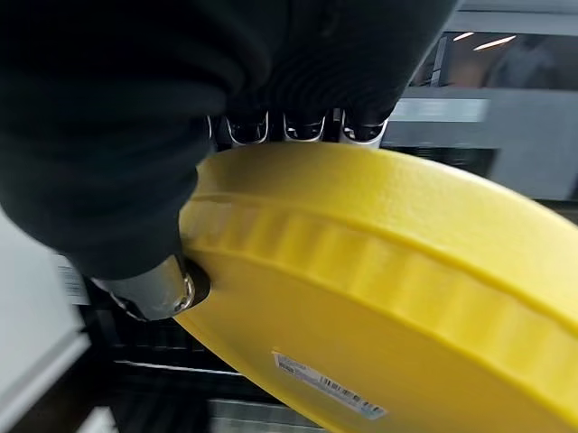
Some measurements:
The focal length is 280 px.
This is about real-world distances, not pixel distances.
Going straight from pixel (479, 155) to pixel (183, 271) covers 9 inches.
Checking pixel (183, 271) against pixel (557, 328), the farther from the camera turns out to be pixel (183, 271).
From the viewpoint of this photo, pixel (198, 199) is 4 inches away.
The distance between the camera and pixel (551, 170) comes out to 9 inches.
The estimated depth of pixel (479, 155) from the camera is 9 inches.
